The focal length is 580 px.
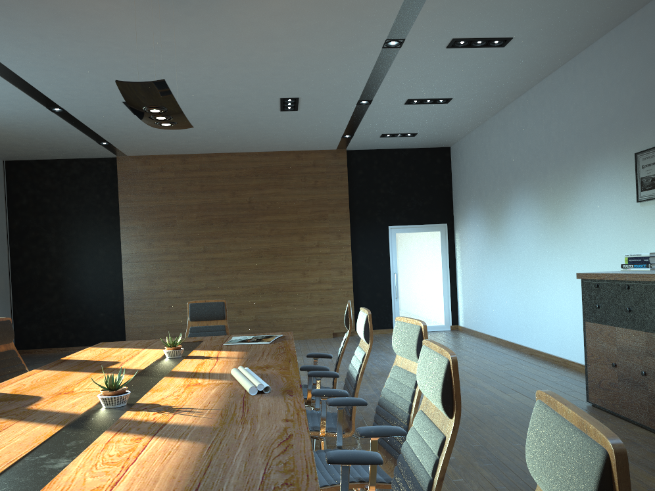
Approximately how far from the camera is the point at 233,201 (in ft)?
37.4

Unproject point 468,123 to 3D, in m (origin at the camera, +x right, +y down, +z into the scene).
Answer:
(2.39, -2.06, 9.97)

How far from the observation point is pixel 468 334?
10983 millimetres

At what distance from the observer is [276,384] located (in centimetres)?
301

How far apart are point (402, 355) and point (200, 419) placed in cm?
110

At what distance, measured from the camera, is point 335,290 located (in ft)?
37.6

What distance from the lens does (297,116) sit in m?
8.98

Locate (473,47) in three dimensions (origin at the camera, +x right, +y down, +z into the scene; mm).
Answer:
(1589, -2145, 6420)

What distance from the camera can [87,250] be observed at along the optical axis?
11233mm

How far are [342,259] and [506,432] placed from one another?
7085mm

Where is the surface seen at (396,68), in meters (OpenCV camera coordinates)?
(0.82, -2.10, 6.99)

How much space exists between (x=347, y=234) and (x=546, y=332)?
474 cm

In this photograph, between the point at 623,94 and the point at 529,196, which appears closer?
the point at 623,94

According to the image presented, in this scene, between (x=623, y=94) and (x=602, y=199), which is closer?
(x=623, y=94)

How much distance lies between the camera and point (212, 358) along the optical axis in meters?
4.06

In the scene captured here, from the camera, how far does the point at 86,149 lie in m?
10.6

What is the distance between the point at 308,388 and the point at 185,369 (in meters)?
1.00

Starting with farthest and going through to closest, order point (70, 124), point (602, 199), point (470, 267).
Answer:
point (470, 267) > point (70, 124) > point (602, 199)

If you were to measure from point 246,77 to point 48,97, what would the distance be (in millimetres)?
2605

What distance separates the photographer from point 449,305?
1173 centimetres

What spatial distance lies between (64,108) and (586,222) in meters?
6.85

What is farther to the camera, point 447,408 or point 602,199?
point 602,199

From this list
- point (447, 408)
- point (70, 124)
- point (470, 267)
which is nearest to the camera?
point (447, 408)
